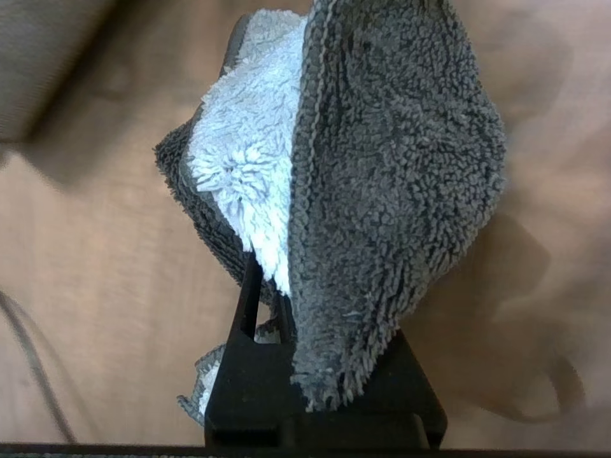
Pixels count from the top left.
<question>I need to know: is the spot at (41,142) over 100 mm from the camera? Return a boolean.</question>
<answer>true</answer>
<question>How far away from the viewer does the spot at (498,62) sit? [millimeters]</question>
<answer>around 137 mm</answer>
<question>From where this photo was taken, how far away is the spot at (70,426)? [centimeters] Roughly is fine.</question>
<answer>around 36 cm</answer>
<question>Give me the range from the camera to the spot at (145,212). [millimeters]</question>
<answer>around 234 mm</answer>
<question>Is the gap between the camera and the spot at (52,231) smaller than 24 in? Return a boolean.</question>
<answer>true</answer>
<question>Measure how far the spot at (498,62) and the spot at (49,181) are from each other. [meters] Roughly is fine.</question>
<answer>around 0.28 m</answer>
